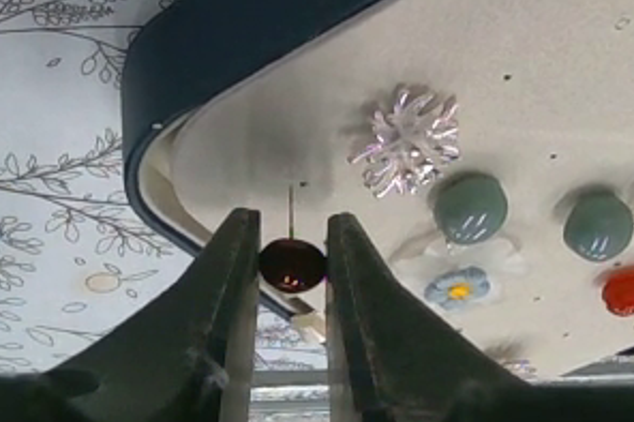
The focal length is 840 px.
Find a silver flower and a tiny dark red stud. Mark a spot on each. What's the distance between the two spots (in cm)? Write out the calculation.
Silver flower: pixel (414, 144), depth ≈ 14.3 cm
Tiny dark red stud: pixel (290, 262), depth ≈ 14.1 cm
Difference across the image ≈ 2.9 cm
Depth difference = 14.3 - 14.1 = 0.2 cm
Distance = √(difference across the image² + depth difference²) = √(2.9² + 0.2²) = 2.9 cm
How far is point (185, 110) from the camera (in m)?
0.138
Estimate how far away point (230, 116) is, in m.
0.139
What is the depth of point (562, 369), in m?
0.233
